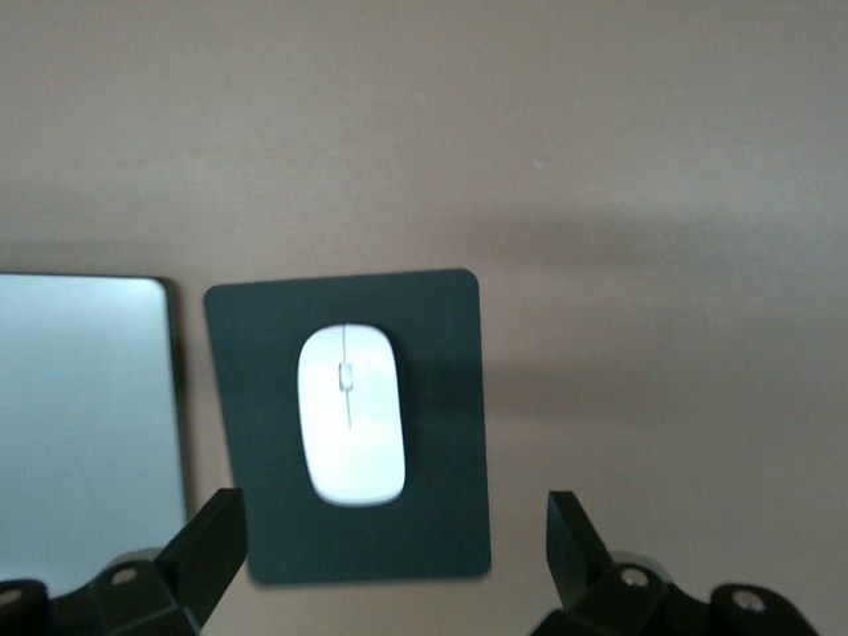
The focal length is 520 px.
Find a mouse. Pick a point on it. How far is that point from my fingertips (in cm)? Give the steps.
Where the fingertips would meet: pixel (395, 517), depth: about 16.4 cm
Mouse: pixel (349, 398), depth: about 29.9 cm
Ahead = object depth - fingertip depth = 29.9 - 16.4 = 13.5 cm
Right of the fingertips: about -3.6 cm
Down from the fingertips: about -1.9 cm
Total distance = sqrt(ahead^2 + right^2 + down^2) = sqrt(13.5^2 + (-3.6)^2 + (-1.9)^2) = 14.1 cm
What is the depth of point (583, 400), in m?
0.31
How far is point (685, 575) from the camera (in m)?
0.34
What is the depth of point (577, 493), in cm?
32.7
